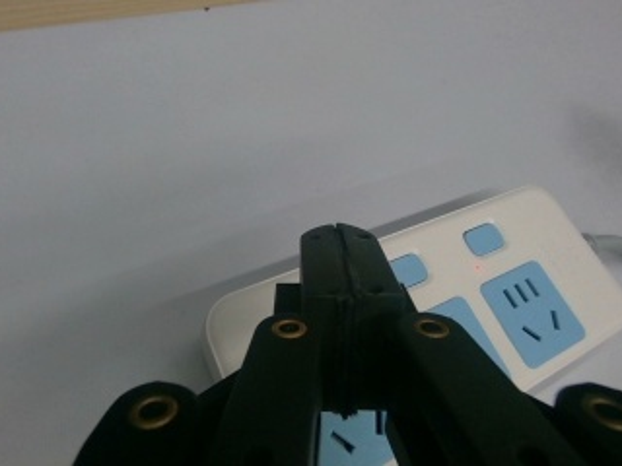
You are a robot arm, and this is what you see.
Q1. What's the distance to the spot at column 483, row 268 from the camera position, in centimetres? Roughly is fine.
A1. 17 centimetres

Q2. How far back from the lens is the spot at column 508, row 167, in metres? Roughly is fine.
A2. 0.24 metres

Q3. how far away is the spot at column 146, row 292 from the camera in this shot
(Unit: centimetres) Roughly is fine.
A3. 16 centimetres

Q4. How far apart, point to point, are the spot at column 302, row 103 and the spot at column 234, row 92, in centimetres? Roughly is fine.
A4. 4 centimetres

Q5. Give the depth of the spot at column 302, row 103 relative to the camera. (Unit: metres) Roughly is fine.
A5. 0.22 metres

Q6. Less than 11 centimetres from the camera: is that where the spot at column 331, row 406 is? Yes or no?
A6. Yes

